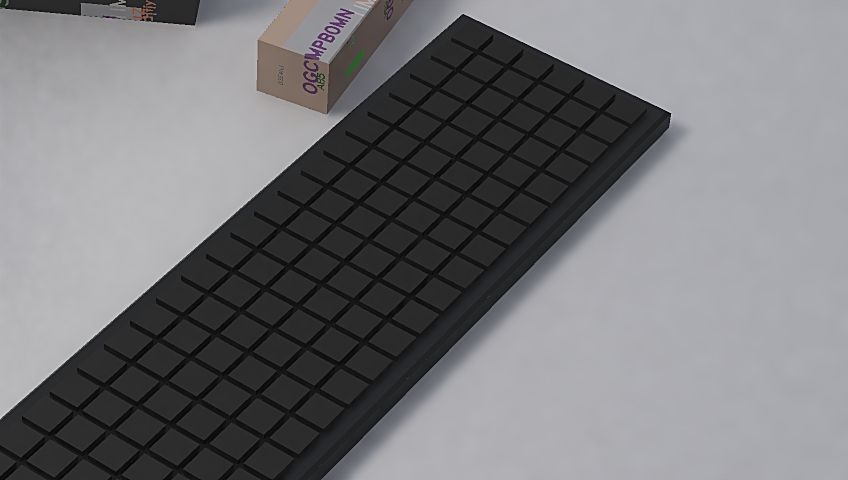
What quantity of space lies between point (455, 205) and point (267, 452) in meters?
0.190

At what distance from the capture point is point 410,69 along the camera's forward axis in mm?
1378

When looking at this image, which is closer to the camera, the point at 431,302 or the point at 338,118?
the point at 431,302

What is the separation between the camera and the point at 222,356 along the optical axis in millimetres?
1216

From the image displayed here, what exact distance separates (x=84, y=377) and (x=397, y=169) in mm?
207

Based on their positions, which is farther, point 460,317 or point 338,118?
point 338,118

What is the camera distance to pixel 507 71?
1377 millimetres

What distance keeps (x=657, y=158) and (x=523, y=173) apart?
0.267 feet

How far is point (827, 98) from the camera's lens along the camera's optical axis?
1404mm

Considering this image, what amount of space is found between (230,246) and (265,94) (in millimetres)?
135

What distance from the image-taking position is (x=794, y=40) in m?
1.438

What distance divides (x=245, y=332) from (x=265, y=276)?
0.038 metres

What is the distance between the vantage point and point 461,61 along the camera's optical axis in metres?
1.381

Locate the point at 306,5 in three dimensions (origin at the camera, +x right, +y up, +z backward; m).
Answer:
(-0.061, 0.122, -1.377)

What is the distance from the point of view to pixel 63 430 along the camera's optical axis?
1.177 m

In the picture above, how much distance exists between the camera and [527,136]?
1346mm

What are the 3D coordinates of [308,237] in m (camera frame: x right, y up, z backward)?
(-0.056, 0.001, -1.277)

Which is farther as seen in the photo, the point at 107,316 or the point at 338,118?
the point at 338,118

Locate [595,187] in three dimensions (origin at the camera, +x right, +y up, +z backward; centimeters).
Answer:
(8.5, 2.6, -132.3)

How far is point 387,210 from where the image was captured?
1.295 meters

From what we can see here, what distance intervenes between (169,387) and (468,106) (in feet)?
0.822
